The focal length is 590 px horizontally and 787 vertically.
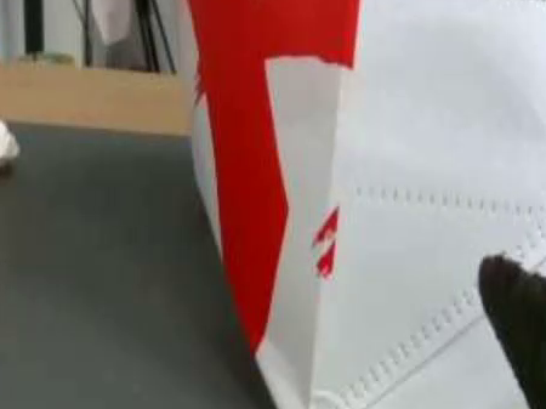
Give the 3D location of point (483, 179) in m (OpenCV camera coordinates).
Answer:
(0.086, -0.007, 0.260)

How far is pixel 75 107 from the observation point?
0.67 m

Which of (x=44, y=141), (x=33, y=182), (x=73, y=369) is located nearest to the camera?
(x=73, y=369)

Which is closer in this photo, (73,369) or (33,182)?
(73,369)

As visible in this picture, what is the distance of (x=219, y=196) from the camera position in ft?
1.00

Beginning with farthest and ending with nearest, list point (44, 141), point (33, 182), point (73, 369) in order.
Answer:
point (44, 141) → point (33, 182) → point (73, 369)

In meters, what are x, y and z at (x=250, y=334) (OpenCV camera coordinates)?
(-0.012, 0.049, 0.292)

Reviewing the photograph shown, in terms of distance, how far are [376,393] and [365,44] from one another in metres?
0.11

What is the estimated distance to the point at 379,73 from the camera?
0.803 ft

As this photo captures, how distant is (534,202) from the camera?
26.6 centimetres

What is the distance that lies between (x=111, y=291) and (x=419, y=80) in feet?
0.68

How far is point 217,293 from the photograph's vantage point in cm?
37.4

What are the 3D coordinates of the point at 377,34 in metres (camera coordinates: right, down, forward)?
(0.039, -0.049, 0.242)

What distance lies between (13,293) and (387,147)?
8.95 inches

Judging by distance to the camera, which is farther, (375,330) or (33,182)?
(33,182)

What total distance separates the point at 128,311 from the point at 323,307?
0.14 meters

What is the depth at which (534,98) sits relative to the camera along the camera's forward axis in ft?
0.84

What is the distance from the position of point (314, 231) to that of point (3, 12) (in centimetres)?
139.0

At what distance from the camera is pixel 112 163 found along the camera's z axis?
1.743ft

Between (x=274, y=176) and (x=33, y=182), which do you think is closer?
(x=274, y=176)

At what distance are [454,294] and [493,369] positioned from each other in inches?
1.47

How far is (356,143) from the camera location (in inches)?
9.81

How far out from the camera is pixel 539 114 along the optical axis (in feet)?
0.85
